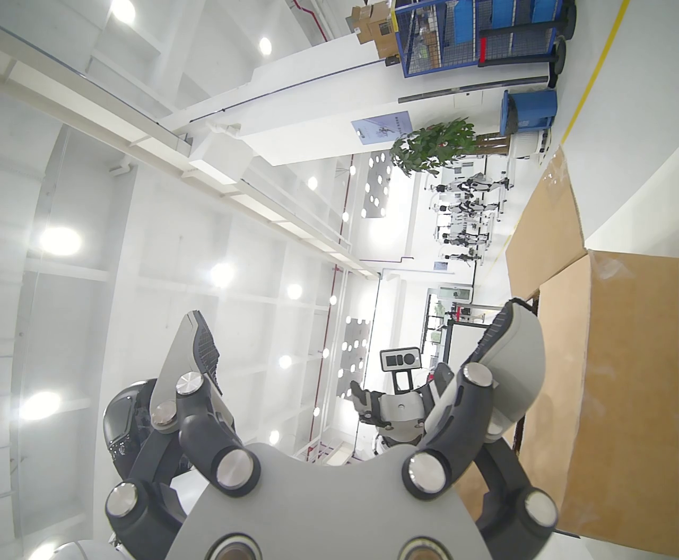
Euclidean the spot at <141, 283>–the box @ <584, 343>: 5.6 metres
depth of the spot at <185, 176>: 5.1 metres
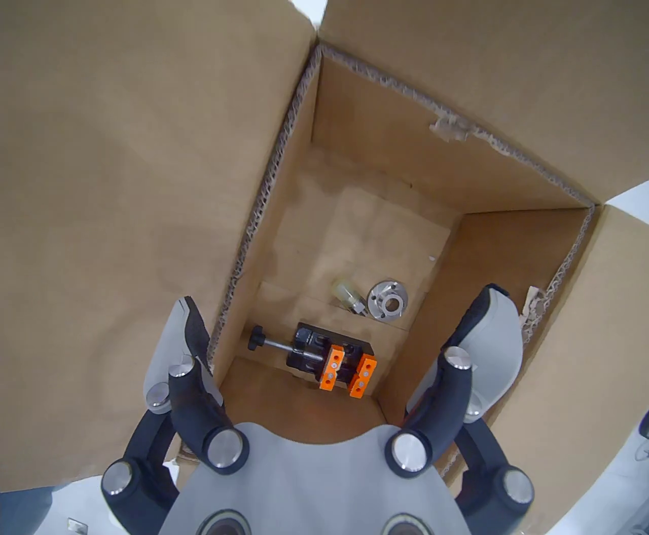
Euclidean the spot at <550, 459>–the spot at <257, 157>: 0.3 metres
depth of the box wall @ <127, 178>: 0.1 metres
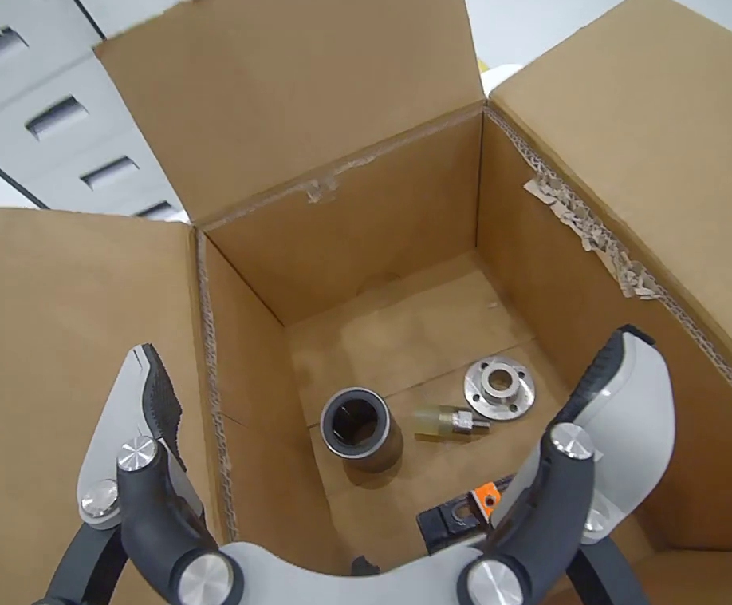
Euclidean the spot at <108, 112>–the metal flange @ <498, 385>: 0.8 metres
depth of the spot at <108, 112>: 0.7 metres
